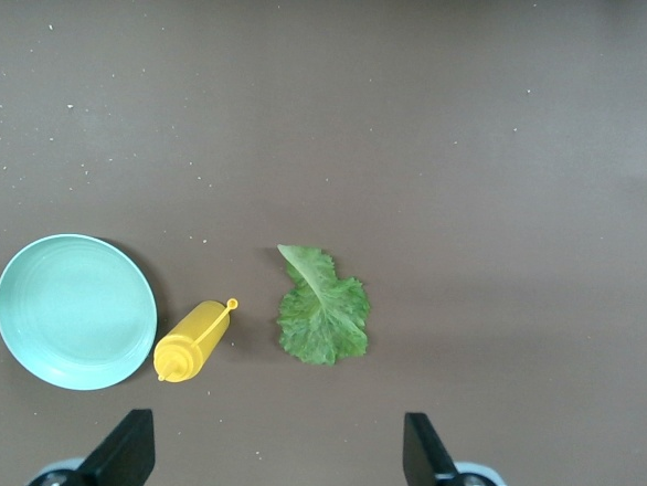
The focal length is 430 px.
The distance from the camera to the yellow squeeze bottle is 40 centimetres.
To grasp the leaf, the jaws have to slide right.
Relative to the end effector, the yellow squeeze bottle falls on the left.
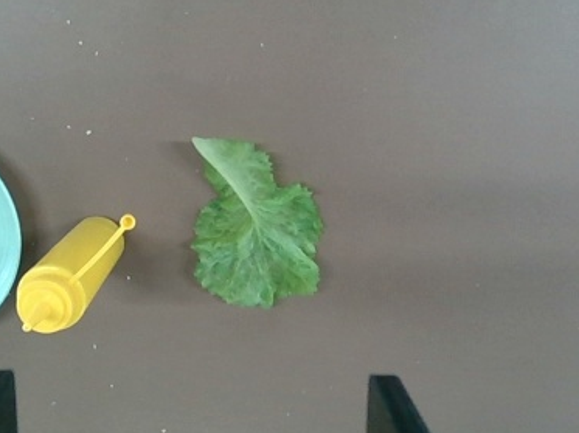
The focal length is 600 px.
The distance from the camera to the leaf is 53 centimetres.
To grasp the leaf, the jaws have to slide right.
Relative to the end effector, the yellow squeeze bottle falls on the left.
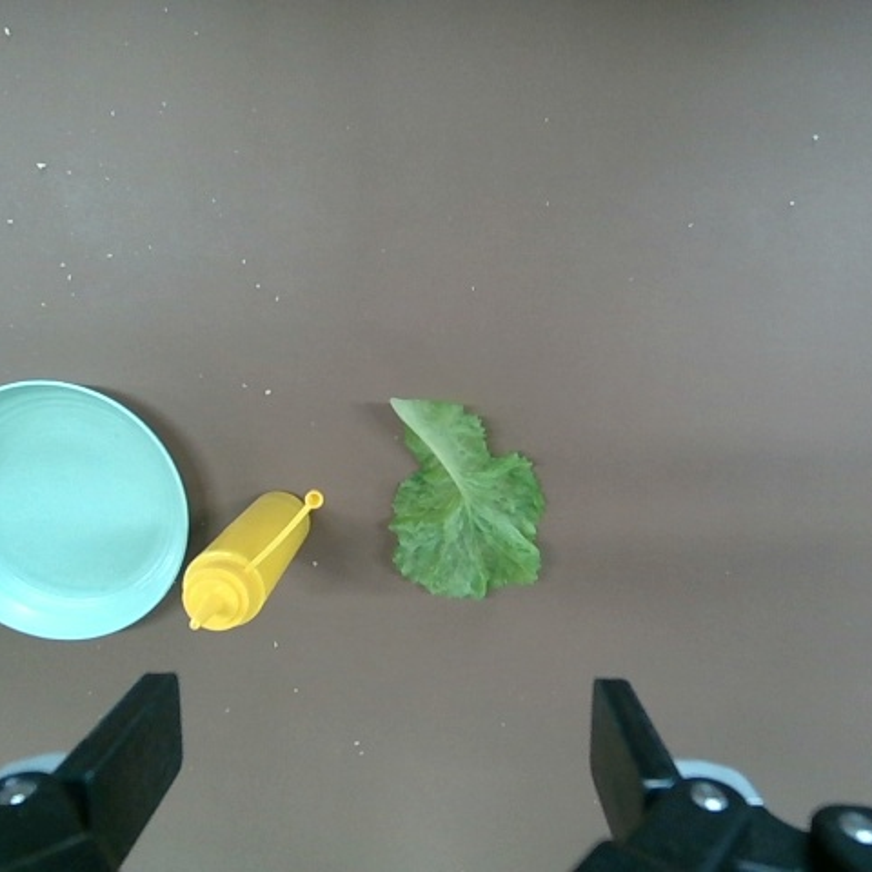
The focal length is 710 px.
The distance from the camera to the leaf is 52 centimetres.
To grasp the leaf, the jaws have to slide right.
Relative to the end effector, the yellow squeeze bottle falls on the left.
